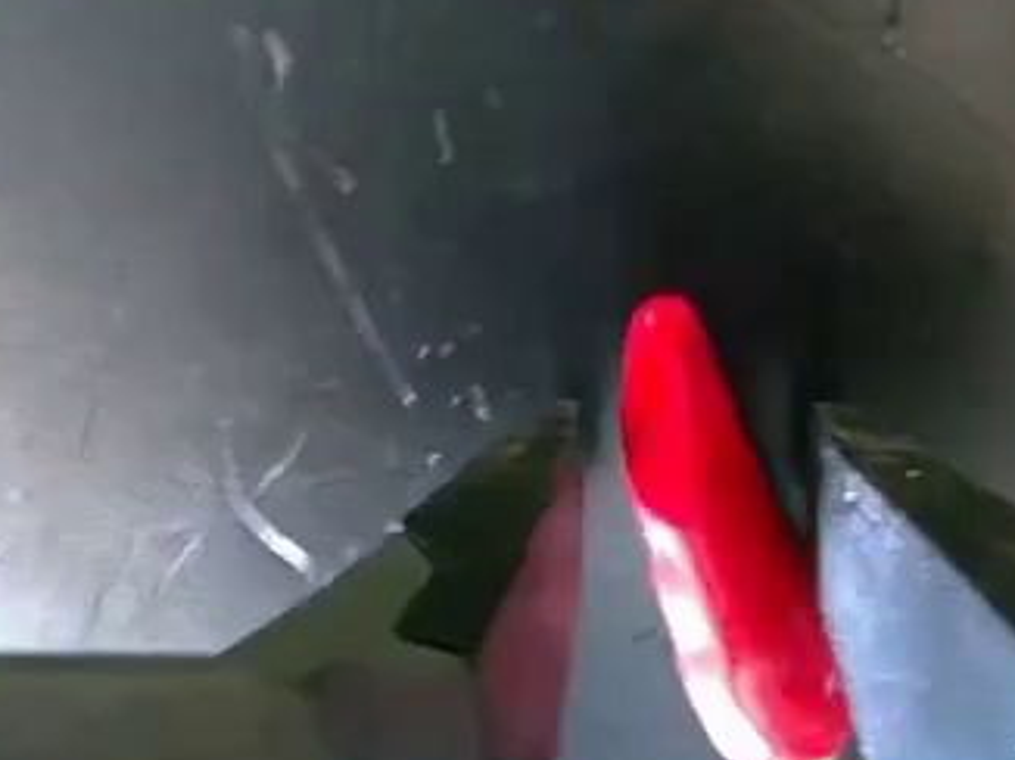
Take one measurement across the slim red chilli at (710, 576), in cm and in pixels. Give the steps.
Real size ~ 1.6 cm
Edge pixels: (653, 595), (805, 547)
Size in the image = sqrt((805 - 653)**2 + (595 - 547)**2) = 159 px
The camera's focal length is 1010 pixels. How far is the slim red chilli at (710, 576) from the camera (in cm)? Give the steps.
Depth = focal length * real size / size in the image = 1010 * 1.6 / 159 = 10.2 cm
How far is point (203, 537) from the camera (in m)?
0.113
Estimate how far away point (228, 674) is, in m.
0.034
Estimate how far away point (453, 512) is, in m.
0.076
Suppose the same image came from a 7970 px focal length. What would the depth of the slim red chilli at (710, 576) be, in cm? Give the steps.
Depth = focal length * real size / size in the image = 7970 * 1.6 / 159 = 80.2 cm
